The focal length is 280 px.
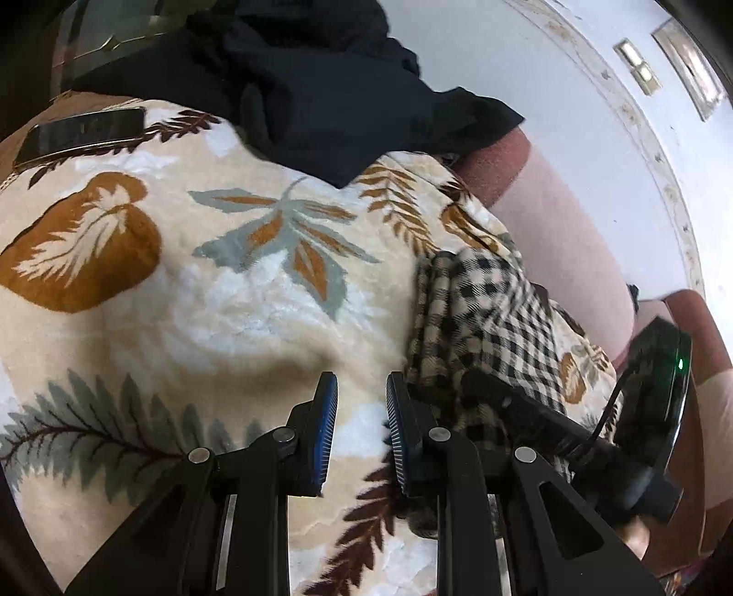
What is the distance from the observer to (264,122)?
21.9cm

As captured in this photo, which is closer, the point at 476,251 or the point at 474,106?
the point at 476,251

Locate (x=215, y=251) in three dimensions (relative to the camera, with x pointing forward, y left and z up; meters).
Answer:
(0.172, 0.102, 0.038)

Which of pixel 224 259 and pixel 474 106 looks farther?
pixel 474 106

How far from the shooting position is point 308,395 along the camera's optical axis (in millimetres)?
155

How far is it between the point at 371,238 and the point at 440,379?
0.15 m

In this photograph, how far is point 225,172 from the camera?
214 millimetres

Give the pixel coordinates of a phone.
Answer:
[83, 133]

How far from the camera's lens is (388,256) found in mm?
273

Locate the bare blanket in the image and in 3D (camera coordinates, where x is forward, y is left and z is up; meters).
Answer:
(206,298), at (0.156, 0.098, 0.006)

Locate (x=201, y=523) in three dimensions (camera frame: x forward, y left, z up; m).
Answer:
(0.042, 0.038, -0.050)

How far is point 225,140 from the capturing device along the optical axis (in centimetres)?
23.2

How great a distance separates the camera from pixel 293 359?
0.16 m

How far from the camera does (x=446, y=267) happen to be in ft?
0.88

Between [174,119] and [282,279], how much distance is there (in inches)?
9.62

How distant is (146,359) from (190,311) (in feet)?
0.14

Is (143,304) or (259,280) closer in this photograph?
(143,304)

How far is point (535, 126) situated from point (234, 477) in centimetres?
86.5

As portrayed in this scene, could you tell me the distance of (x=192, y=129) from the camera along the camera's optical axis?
0.702ft
